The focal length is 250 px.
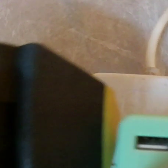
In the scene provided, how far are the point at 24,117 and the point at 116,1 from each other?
161 millimetres

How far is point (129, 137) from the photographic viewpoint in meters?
0.082

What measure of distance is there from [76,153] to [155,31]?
13.2cm

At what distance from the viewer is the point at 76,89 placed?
88mm

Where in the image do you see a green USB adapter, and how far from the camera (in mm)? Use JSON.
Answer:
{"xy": [153, 165], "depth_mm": 78}

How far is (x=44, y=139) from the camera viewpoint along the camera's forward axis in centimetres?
8.0

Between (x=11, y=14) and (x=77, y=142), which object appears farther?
(x=11, y=14)

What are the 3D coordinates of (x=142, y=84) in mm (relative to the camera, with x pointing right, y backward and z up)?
(33, -137, 0)

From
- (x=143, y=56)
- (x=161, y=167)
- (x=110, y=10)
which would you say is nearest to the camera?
(x=161, y=167)

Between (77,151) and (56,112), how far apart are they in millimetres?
17

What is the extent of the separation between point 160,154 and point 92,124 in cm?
2.8

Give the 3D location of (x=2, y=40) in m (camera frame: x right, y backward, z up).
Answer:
(-0.079, -0.222, 0.044)

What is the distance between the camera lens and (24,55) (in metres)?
0.081

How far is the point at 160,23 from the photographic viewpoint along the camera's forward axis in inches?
7.39

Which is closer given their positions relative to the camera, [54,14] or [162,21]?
[162,21]

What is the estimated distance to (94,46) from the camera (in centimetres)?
19.2

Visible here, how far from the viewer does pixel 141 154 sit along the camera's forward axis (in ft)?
0.262

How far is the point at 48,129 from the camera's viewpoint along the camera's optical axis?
81 millimetres
